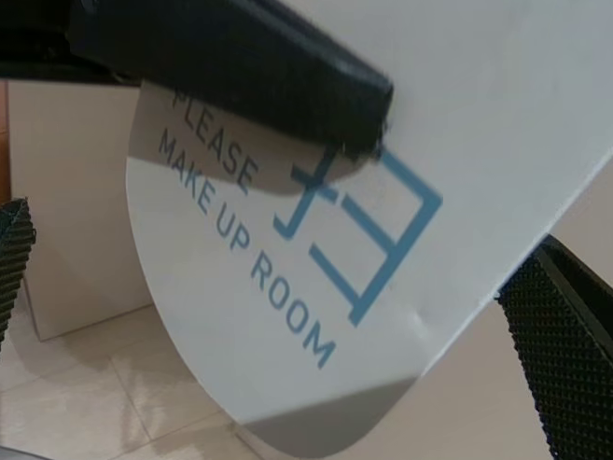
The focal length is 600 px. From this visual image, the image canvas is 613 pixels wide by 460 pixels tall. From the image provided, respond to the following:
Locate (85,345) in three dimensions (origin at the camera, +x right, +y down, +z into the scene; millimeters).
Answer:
(-404, 210, 1039)

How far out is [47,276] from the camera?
36.94 inches

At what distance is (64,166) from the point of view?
832 millimetres

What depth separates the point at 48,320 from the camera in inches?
39.53

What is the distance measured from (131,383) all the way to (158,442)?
4.93 inches

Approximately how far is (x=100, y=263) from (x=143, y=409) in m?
0.257

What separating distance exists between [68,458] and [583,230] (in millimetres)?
798

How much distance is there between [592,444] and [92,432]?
0.961 metres

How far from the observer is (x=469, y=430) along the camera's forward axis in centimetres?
58.8

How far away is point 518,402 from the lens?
0.534 m

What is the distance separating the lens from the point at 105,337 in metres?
1.057

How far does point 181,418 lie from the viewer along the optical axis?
956mm

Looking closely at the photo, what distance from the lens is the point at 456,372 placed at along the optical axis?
56.7cm

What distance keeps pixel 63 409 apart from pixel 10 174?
0.410 metres

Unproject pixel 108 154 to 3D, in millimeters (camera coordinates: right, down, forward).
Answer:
(-295, -113, 863)

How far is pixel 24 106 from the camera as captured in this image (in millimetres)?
742

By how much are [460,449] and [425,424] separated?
0.128 ft

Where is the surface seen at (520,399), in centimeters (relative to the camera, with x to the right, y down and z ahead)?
(17.5, 14.3, 53.4)
